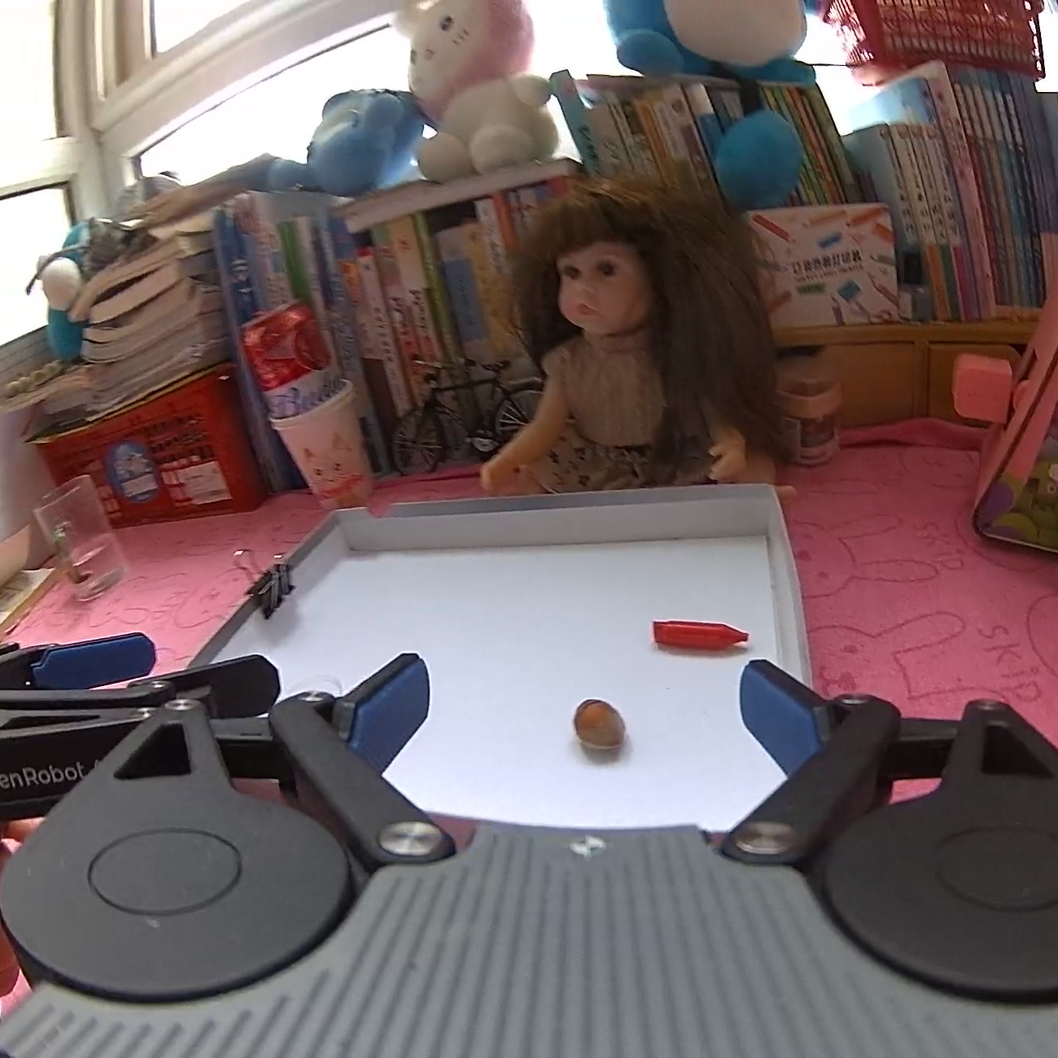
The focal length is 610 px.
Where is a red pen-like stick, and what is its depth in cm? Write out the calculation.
Position in the image: (671, 633)
Endpoints: (653, 633), (748, 638)
Size in pixels = sqrt((748 - 653)^2 + (638 - 633)^2) = 95 px
Actual size: about 4.6 cm
Distance from the camera = focal length * actual size / size in pixels = 610 * 4.6 / 95 = 29.5 cm
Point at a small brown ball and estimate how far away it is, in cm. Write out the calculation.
Position in the image: (599, 725)
Endpoints: (574, 725), (624, 725)
Size in pixels = 624 - 574 = 50 px
Actual size: about 2.0 cm
Distance from the camera = focal length * actual size / size in pixels = 610 * 2.0 / 50 = 24.4 cm
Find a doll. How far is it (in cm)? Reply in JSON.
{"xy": [636, 284], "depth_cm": 36.3}
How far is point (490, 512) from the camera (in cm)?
39.0
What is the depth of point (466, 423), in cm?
53.2
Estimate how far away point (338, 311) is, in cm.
50.4
